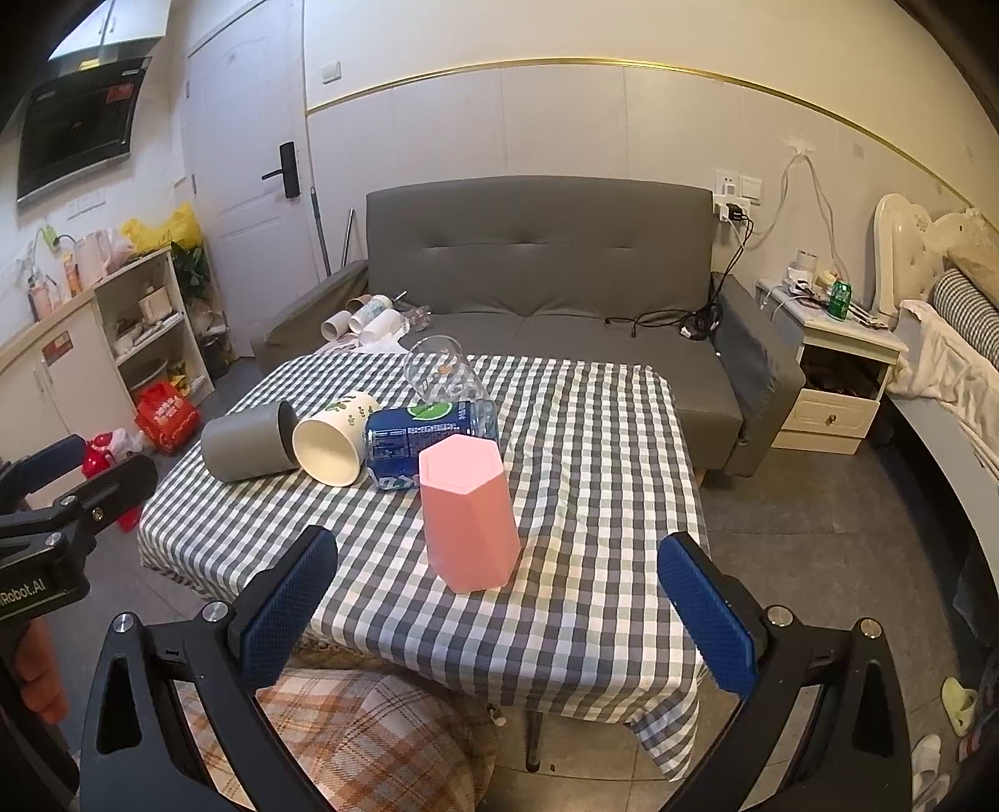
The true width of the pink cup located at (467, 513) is 2.1 inches.
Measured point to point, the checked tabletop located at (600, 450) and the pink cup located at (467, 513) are 7.6 inches apart.
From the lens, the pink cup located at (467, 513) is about 8.2 inches away.
